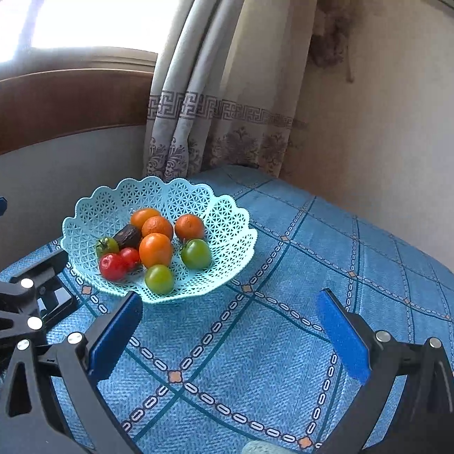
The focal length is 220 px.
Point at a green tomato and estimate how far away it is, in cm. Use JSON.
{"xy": [195, 254], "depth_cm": 23.2}
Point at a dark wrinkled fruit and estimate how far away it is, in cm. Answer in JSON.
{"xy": [129, 237], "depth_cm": 22.7}
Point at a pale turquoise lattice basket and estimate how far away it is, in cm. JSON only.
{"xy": [101, 215], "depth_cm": 24.6}
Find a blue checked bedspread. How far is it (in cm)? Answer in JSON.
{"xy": [237, 364], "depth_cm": 16.4}
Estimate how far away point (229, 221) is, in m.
0.28
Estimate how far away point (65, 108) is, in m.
0.23
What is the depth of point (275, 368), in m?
0.17
